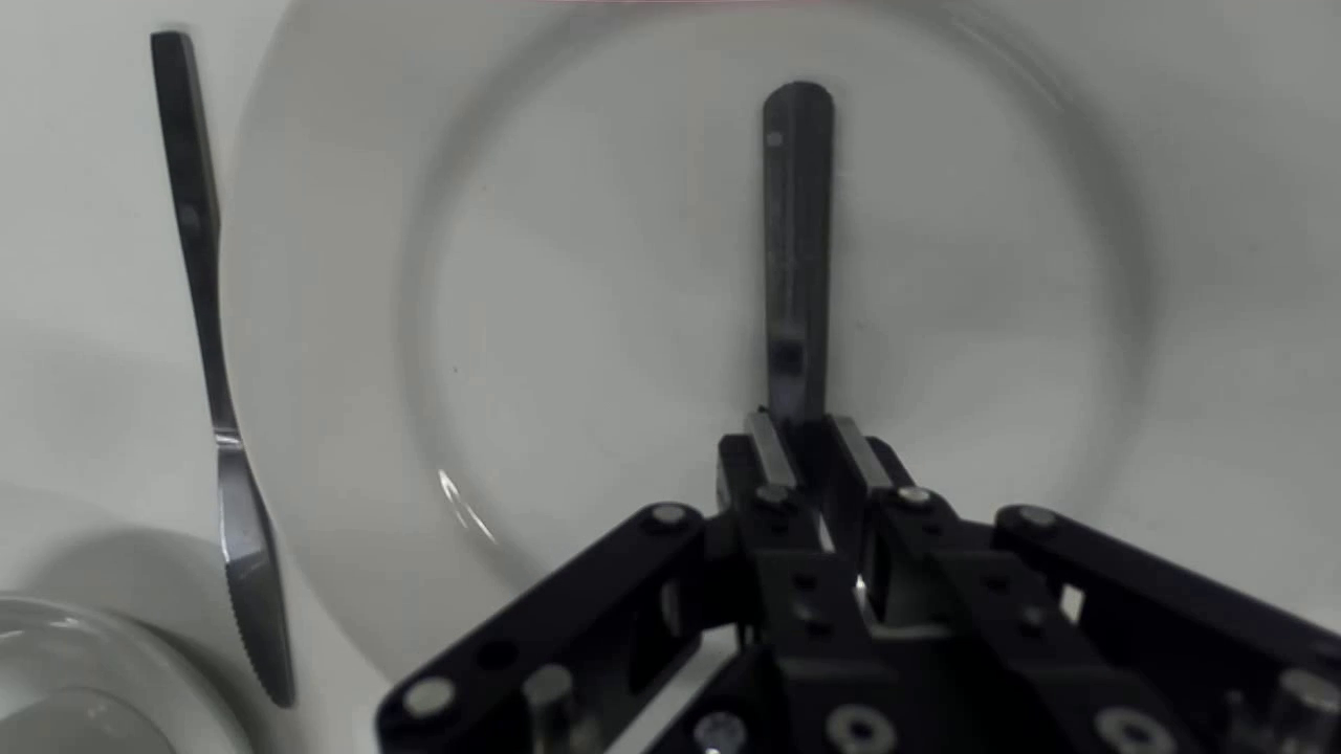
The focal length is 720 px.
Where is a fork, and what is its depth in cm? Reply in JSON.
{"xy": [798, 241], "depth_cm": 16.5}
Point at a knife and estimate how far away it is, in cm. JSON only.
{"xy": [196, 230], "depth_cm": 20.5}
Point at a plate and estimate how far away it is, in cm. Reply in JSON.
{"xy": [326, 314], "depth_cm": 19.3}
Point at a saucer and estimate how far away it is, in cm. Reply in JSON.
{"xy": [137, 675], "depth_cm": 23.4}
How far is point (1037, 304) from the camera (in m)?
0.165
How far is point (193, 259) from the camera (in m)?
0.207
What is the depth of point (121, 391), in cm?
22.1
